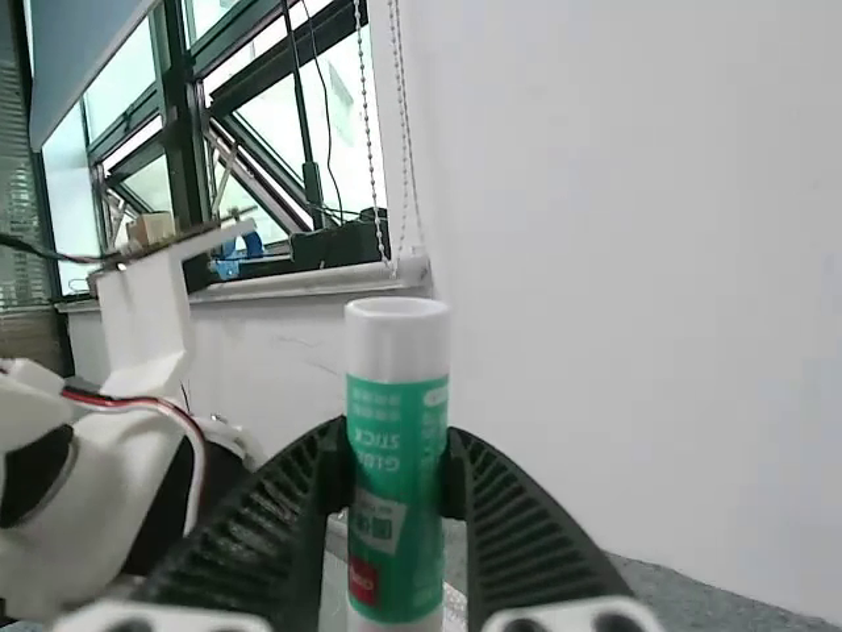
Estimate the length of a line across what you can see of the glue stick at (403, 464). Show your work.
Real size ≈ 1.8 cm
Edges: (353, 463), (441, 465)
Size in pixels = √((441 - 353)² + (465 - 463)²) = 88 px
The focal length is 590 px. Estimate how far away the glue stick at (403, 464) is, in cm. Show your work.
Depth = focal length · real size / size in pixels = 590 · 1.8 / 88 = 12.1 cm
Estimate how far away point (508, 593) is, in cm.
8.1
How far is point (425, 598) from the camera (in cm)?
12.1
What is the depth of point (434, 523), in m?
0.120
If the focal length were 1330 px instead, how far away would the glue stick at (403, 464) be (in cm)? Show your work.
Depth = focal length · real size / size in pixels = 1330 · 1.8 / 88 = 27.2 cm
